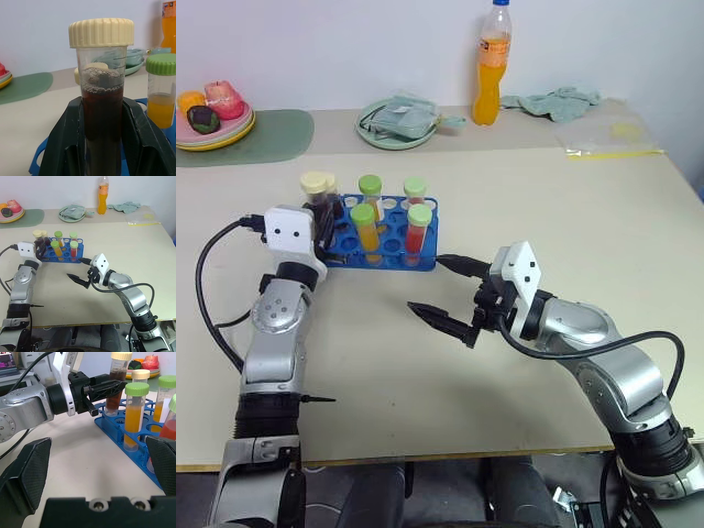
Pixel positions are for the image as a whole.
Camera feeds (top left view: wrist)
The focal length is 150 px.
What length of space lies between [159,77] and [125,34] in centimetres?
7.9

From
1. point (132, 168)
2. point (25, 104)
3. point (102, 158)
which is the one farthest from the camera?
point (25, 104)

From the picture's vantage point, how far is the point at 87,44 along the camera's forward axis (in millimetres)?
68

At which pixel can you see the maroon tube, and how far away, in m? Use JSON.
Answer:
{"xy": [101, 103], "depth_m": 0.074}

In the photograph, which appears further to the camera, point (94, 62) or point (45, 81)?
point (45, 81)

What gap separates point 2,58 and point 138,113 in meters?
0.559

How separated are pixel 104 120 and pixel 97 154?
2.5 cm

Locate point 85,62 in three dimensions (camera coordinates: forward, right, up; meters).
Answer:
(0.074, -0.002, 0.013)

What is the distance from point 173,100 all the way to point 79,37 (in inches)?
4.80

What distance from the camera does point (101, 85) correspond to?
0.072 metres

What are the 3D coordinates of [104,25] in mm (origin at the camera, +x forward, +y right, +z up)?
(63, 7, 27)

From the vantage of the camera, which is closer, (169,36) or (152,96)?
(152,96)

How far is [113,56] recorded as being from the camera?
0.229 feet

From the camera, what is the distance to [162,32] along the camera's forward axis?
0.542 m

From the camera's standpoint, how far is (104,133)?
0.260ft

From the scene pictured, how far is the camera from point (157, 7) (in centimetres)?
50.6

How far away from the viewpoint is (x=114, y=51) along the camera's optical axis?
6.9 cm

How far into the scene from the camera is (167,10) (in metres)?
0.451
